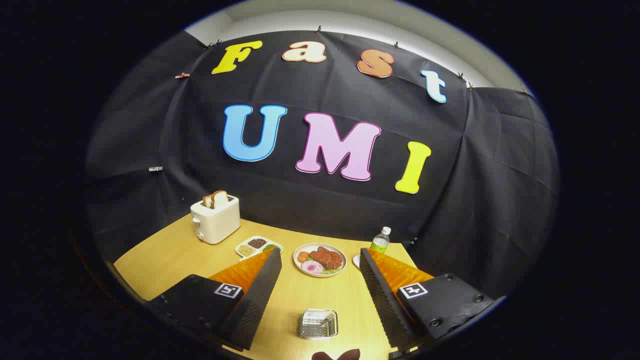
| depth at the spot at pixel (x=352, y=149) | 67.8 cm |
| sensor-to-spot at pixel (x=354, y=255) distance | 62.4 cm |
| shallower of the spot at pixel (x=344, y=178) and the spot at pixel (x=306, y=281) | The spot at pixel (x=306, y=281) |
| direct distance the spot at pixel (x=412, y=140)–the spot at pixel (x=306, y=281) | 79.2 cm |
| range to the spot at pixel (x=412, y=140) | 66.0 cm |
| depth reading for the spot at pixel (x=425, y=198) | 74.3 cm |
